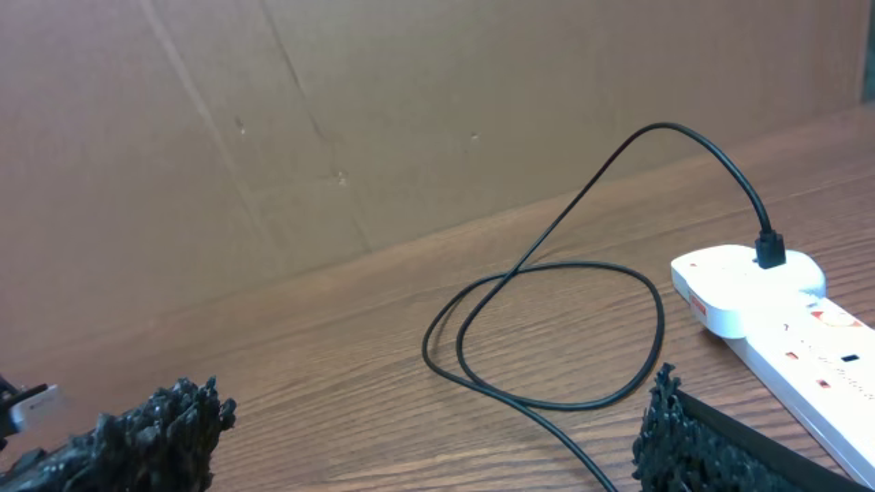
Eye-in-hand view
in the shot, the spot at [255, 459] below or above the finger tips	below
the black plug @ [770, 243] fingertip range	271 millimeters
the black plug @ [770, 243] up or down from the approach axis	down
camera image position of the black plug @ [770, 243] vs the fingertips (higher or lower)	higher
